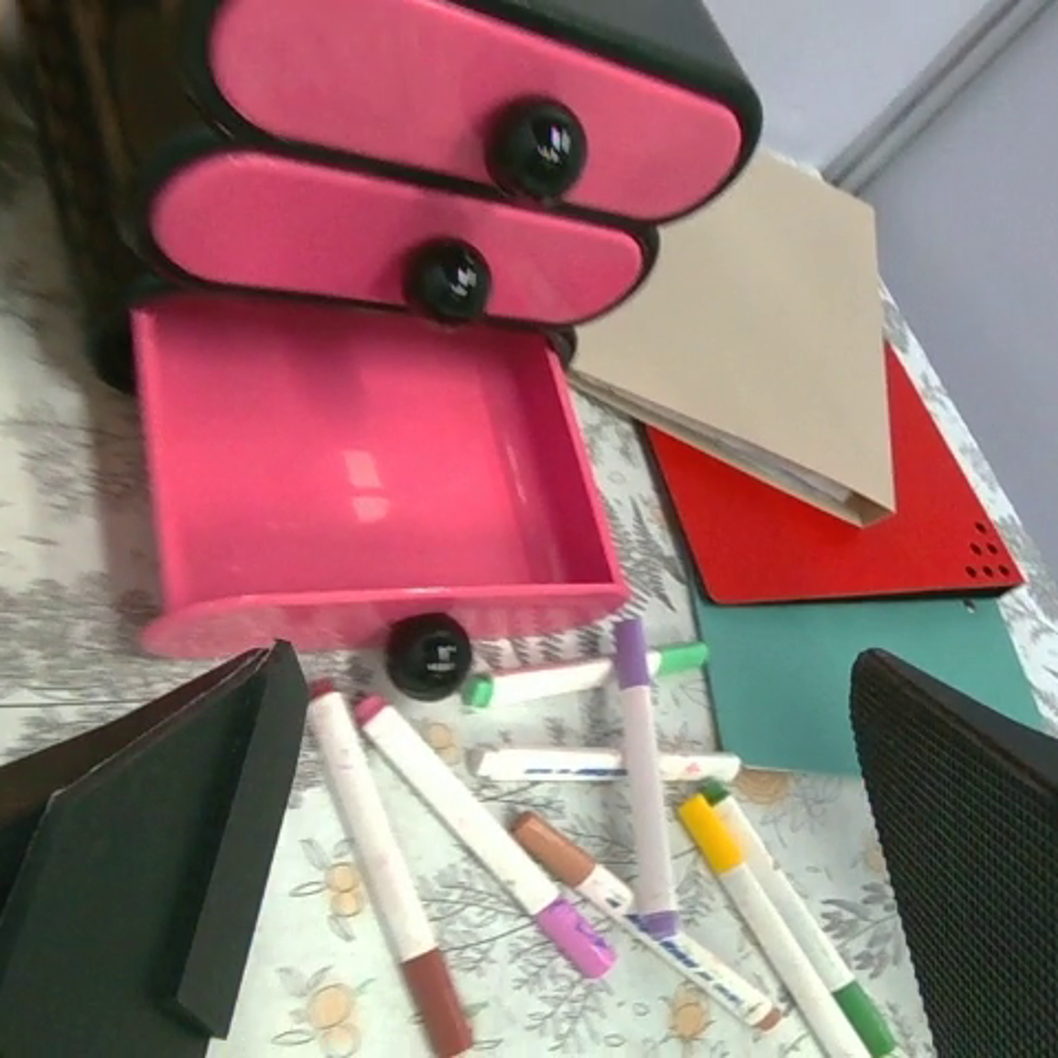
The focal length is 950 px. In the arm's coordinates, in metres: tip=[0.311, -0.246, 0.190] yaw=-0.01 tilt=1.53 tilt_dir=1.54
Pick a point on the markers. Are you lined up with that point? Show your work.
Markers: at (646, 796)
Spot straight below the gripper: (231, 924)
Error right in the image ~ 0.133 m
Error up in the image ~ 0.061 m
Image right, in the arm's axes = (cos(yaw), sin(yaw)) = (cos(-0.01), sin(-0.01)) = (1.000, -0.010)
Image up, in the arm's axes = (-sin(yaw), cos(yaw)) = (0.010, 1.000)
Move = error right * image right + error up * image up = 0.133 * (1.000, -0.010) + 0.061 * (0.010, 1.000) = (0.134, 0.060) m
Goal = tip + move = (0.311, -0.246) + (0.134, 0.060) = (0.445, -0.186) m
Distance to move = sqrt(0.134**2 + 0.060**2) = 0.147 m
Lined up (within 0.02 m)? 0.147 >= 0.02, so no
